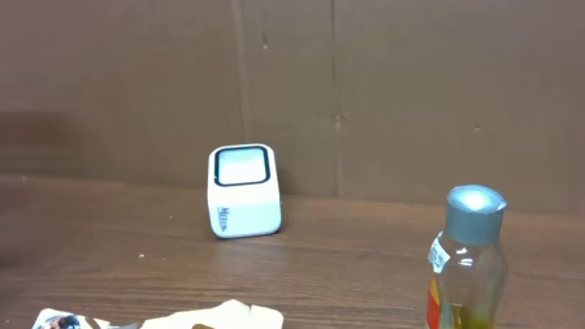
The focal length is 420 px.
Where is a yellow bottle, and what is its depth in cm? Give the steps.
Location: (467, 259)
Opposite edges: (428, 295), (497, 302)
Apparent size = √((497 - 428)² + (302 - 295)²) = 69 px
Actual size ≈ 4.0 cm
Distance from the camera = focal length · actual size / apparent size = 420 · 4.0 / 69 = 24.3 cm
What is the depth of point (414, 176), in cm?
60.8
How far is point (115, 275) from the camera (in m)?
0.47
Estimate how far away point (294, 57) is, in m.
0.58
